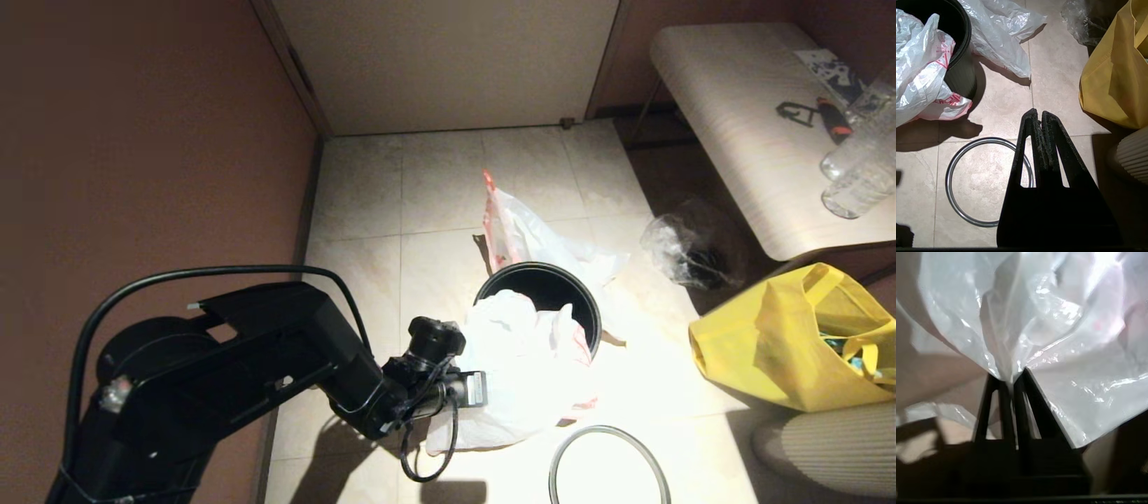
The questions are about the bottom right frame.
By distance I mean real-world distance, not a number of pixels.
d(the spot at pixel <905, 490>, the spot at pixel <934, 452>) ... 11 centimeters
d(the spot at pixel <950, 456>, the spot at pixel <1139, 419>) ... 76 centimeters
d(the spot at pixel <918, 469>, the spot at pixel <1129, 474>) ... 108 centimeters
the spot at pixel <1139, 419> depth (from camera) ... 95 centimeters
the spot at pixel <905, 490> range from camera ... 46 centimeters
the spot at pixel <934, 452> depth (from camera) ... 46 centimeters
